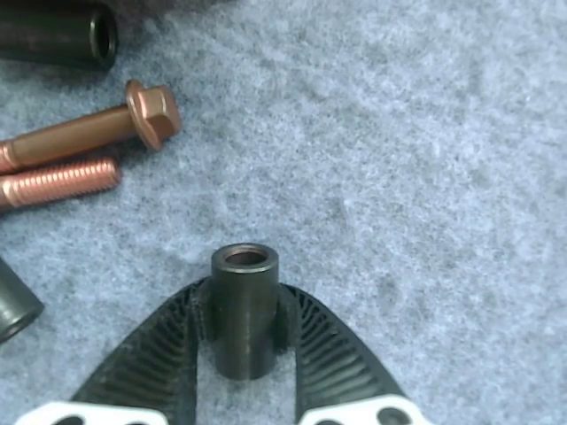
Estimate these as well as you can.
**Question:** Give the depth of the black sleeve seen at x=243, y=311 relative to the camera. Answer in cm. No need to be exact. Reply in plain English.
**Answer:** The range from the camera to the black sleeve seen at x=243, y=311 is 11 centimeters.

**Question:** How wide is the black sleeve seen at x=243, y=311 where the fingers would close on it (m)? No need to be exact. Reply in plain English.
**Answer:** The true width of the black sleeve seen at x=243, y=311 is 0.02 meters.

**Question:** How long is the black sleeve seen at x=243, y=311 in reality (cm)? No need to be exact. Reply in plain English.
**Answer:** From one end to the other, the black sleeve seen at x=243, y=311 is roughly 4 centimeters.

